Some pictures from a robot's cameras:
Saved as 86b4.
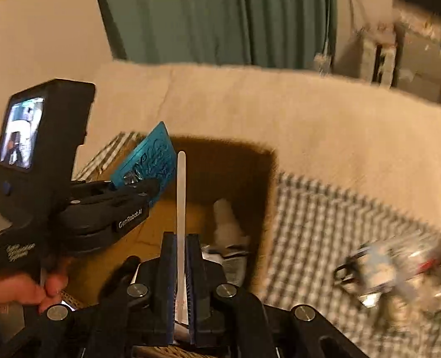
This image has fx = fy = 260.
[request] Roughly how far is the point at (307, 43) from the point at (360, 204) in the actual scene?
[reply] 201.8 cm
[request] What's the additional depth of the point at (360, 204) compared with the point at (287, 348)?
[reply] 35.0 cm
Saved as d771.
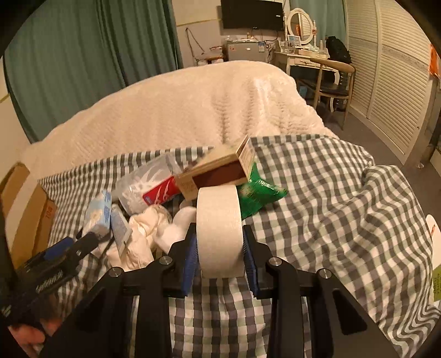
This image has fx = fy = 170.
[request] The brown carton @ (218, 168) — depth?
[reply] 15.1 cm
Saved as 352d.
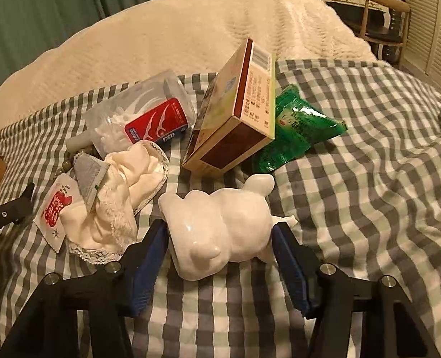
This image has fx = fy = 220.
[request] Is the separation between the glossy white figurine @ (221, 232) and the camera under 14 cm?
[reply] yes
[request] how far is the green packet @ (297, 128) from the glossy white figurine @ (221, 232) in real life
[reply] 9.1 cm
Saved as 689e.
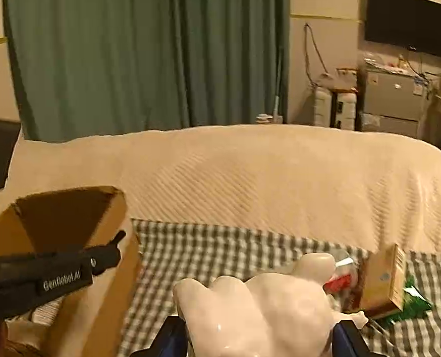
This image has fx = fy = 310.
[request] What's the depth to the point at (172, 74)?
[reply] 236.2 cm
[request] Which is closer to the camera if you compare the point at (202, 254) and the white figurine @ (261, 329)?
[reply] the white figurine @ (261, 329)
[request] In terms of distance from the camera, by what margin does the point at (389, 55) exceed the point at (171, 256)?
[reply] 137.6 cm
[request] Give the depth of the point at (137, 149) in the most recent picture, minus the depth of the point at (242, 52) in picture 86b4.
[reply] -142.2 cm
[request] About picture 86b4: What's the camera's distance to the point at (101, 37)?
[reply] 82.4 cm
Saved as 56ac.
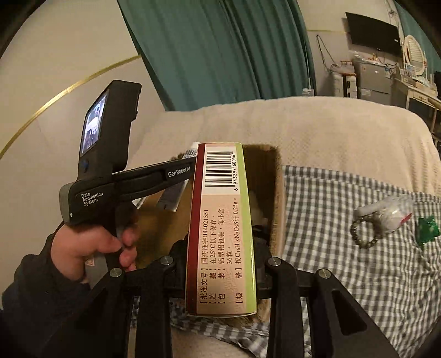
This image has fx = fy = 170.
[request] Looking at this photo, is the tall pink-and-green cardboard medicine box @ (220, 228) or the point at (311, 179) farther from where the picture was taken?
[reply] the point at (311, 179)
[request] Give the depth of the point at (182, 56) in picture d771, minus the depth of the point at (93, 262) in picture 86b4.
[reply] 120.3 cm
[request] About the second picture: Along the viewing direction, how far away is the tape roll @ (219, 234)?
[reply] 10.2 cm
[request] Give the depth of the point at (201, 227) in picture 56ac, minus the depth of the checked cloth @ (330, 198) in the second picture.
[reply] -9.6 cm
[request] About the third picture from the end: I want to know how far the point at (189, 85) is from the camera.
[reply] 22.9 cm
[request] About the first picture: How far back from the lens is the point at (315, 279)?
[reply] 34.7 cm
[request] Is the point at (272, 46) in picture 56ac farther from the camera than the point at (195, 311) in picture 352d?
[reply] yes
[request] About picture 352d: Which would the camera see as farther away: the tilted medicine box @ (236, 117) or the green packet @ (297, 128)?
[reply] the green packet
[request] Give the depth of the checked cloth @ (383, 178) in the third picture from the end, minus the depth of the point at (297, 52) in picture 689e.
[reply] -197.9 cm
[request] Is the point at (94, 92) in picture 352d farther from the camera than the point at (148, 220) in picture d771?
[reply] yes
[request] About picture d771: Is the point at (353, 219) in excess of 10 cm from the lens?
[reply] yes
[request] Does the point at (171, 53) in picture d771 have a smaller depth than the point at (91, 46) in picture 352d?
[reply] no
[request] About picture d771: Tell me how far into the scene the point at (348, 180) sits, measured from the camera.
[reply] 18.7 cm
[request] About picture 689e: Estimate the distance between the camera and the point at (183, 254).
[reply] 48.9 cm
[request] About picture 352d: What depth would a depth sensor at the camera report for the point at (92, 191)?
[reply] 12.5 cm
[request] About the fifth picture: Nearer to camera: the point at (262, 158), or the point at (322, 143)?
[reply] the point at (262, 158)
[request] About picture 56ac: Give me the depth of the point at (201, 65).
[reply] 119.6 cm
